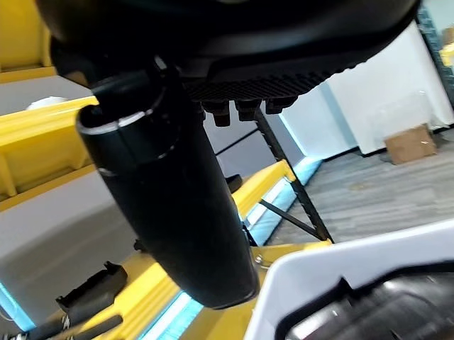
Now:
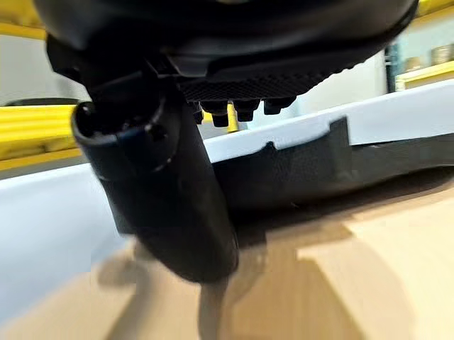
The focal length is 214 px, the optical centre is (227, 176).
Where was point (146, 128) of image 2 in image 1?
on the gripper
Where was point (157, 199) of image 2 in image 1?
on the gripper
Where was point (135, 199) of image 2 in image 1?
on the gripper
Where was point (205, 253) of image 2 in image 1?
on the gripper
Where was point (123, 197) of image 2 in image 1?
on the gripper
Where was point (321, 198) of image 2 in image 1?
out of view
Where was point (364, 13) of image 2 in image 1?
on the gripper
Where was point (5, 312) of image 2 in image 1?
out of view
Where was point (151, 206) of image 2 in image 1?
on the gripper
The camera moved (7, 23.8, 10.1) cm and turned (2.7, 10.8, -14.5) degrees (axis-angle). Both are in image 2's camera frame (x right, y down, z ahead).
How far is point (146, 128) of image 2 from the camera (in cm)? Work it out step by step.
Same point in image 1: it moves with the camera, so can't triangulate
Estimated depth ≈ 5.1 cm
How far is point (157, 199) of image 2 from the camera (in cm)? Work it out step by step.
Same point in image 1: it moves with the camera, so can't triangulate
Estimated depth ≈ 6.2 cm
